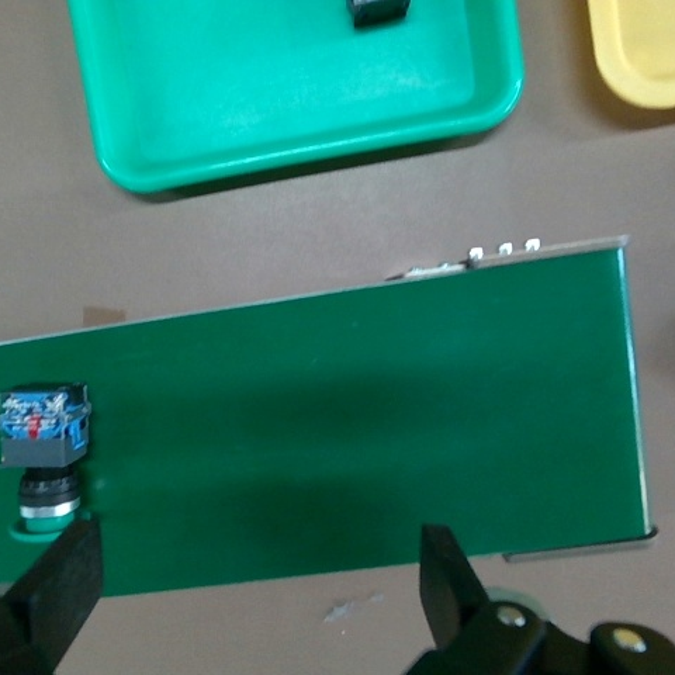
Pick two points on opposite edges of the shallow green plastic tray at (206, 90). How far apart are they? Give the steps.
Physical size ≈ 25.1 cm
Edges: (86, 95), (518, 95)
Size in pixels = 518 − 86 = 432 px
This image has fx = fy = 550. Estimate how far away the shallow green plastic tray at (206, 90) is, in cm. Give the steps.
Distance from the camera = focal length × physical size ÷ size in pixels = 550 × 25.1 ÷ 432 = 32.0 cm
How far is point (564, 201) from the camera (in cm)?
33.0
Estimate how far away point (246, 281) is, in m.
0.351
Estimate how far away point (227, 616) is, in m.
0.375
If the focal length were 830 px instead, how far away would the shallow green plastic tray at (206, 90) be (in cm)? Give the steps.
Distance from the camera = focal length × physical size ÷ size in pixels = 830 × 25.1 ÷ 432 = 48.2 cm
